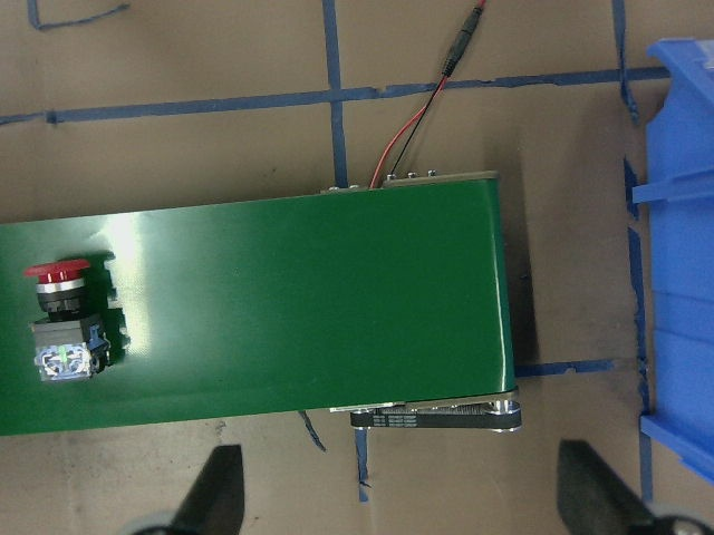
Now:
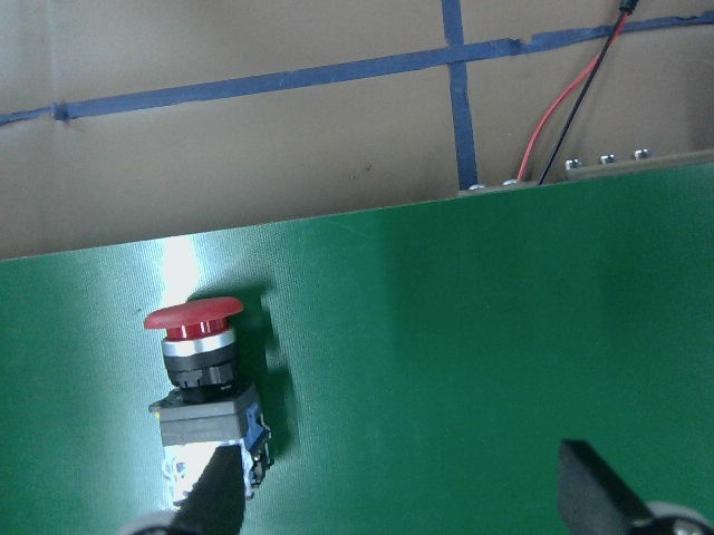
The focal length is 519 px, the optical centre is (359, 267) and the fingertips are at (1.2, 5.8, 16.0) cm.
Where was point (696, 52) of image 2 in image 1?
[491, 105]
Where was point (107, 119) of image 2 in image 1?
[85, 124]
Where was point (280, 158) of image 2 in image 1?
[212, 160]
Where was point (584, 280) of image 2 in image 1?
[389, 251]
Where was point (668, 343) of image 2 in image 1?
[436, 292]
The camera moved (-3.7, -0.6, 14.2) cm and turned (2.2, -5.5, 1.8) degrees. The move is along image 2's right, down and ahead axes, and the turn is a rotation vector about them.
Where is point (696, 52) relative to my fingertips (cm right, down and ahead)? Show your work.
Match in image 1: (491, 105)
Lens distortion: small
Without the rotation = (491, 105) rotated by (-2.2, 5.5, -1.8) degrees = (539, 117)
Shift in x = 539 - 696 = -157 px
Pixels from centre = 539 - 359 = 180 px
Depth = (focal length * move right - pixels from centre * move ahead) / shift = (519 * (-3.7) - 180 * 14.2) / (-157) = (-1920.3 - 2556) / (-157) = -4476.3 / (-157) = 28.5 cm
Right of the camera ≈ 18.7 cm
Down from the camera ≈ -11.9 cm
From the fingertips = (right, down, depth) - fingertips = (18.7, -11.9, 28.5) - (1.2, 5.8, 16.0) = (17.5, -17.7, 12.5) cm
Between the fingers? no
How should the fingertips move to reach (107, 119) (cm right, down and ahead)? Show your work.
Match in image 1: (85, 124)
Lens distortion: small
Without the rotation = (85, 124) rotated by (-2.2, 5.5, -1.8) degrees = (144, 158)
Shift in y = 158 - 119 = 39 px
Pixels from centre = 158 - 267 = -109 px
Depth = (focal length * move down - pixels from centre * move ahead) / shift = (519 * (-0.6) - (-109) * 14.2) / 39 = (-311.4 - (-1547.8)) / 39 = 1236.4 / 39 = 31.7 cm
Right of the camera = (x - centre x) * depth / focal length = (107 - 359) * 31.7 / 519 = -15.4 cm
Down from the camera = (y - centre y) * depth / focal length = (119 - 267) * 31.7 / 519 = -9.0 cm
From the fingertips = (right, down, depth) - fingertips = (-15.4, -9.0, 31.7) - (1.2, 5.8, 16.0) = (-16.6, -14.8, 15.7) cm
Between the fingers? no
